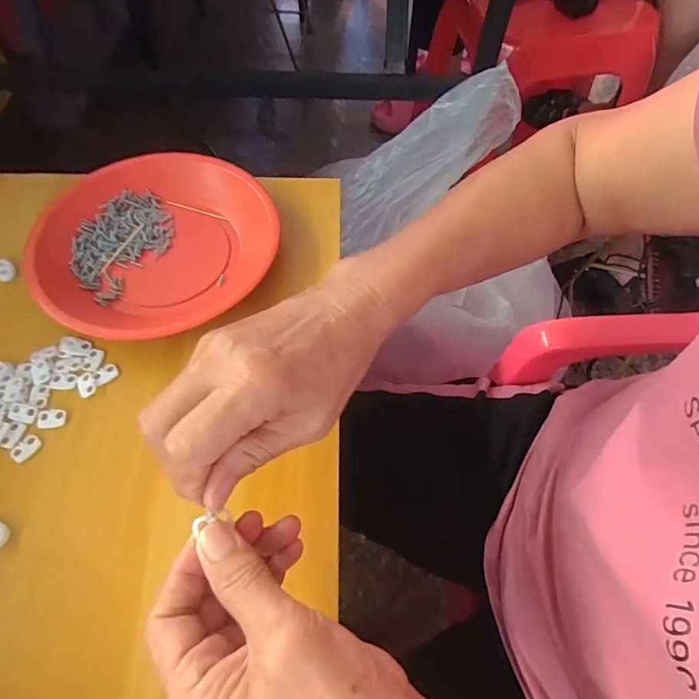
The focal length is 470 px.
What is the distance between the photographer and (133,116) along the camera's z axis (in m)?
1.17

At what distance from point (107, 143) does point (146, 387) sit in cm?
109.1

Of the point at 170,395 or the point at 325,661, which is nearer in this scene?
the point at 325,661

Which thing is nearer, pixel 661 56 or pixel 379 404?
pixel 379 404

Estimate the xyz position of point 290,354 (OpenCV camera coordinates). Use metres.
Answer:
(-0.027, 0.002, 0.221)

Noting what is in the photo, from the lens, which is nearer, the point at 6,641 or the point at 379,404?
the point at 6,641

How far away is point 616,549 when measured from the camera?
0.25 metres

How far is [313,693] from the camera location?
0.18 metres

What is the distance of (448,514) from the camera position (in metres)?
0.48

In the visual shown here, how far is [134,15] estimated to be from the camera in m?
1.18

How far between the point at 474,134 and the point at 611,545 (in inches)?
17.82

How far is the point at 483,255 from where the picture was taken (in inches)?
12.07

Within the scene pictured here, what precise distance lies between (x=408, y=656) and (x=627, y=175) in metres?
0.42

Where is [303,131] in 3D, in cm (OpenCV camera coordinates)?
(-13.6, -65.8, 142.3)

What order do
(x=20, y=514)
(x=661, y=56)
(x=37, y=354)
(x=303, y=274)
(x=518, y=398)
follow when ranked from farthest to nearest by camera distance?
(x=661, y=56)
(x=518, y=398)
(x=303, y=274)
(x=37, y=354)
(x=20, y=514)

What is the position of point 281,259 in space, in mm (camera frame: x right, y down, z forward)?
(-60, -80, 419)

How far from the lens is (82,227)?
41.3cm

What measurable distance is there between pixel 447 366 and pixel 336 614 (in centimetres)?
37.5

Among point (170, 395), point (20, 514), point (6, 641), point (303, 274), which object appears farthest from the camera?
point (303, 274)

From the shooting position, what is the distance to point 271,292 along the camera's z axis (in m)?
0.40

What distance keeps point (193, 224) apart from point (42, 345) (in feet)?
0.52

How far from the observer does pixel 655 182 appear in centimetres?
26.8

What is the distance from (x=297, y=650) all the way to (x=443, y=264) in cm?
20.8
